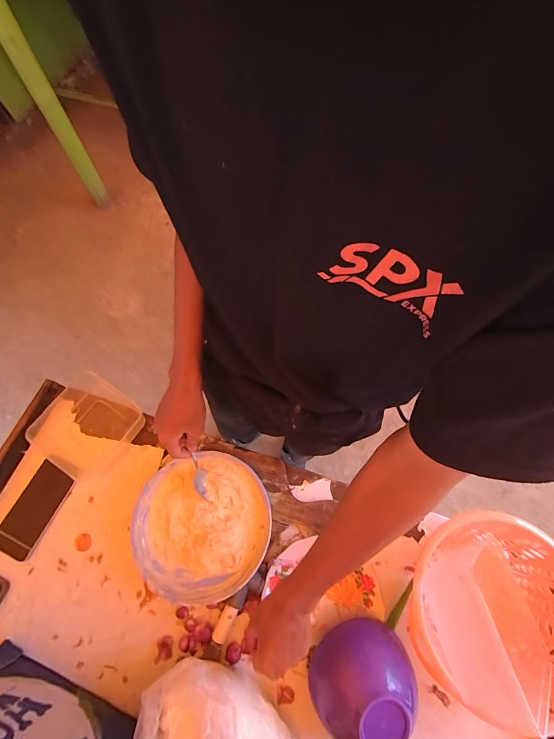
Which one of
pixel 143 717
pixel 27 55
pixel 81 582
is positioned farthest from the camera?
pixel 27 55

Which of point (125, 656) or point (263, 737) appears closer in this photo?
point (263, 737)

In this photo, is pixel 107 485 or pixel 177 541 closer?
pixel 177 541

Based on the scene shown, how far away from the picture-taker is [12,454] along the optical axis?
589mm

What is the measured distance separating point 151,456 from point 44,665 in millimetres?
330

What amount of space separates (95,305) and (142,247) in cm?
42.5

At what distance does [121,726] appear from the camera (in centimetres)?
44.8

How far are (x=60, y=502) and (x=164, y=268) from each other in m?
1.442

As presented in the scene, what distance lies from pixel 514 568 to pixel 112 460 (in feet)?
2.355

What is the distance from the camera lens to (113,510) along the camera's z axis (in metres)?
0.578

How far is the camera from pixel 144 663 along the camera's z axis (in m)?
0.495

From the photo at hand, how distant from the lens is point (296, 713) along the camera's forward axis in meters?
0.466

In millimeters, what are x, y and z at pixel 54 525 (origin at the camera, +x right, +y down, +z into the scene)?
(-387, 271, 557)

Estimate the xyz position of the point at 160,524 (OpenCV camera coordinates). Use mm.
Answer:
(-198, 263, 545)

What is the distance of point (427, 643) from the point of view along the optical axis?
0.440 metres

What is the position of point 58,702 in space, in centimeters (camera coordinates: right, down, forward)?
(-29.7, 45.3, 43.6)

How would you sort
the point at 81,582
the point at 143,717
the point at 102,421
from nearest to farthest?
1. the point at 143,717
2. the point at 81,582
3. the point at 102,421

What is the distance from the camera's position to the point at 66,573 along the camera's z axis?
0.537 meters

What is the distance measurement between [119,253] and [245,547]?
1.769 m

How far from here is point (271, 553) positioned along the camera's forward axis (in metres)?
0.540

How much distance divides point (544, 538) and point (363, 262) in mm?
553

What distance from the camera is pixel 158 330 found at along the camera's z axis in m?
1.566

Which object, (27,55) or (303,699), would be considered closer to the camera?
(303,699)
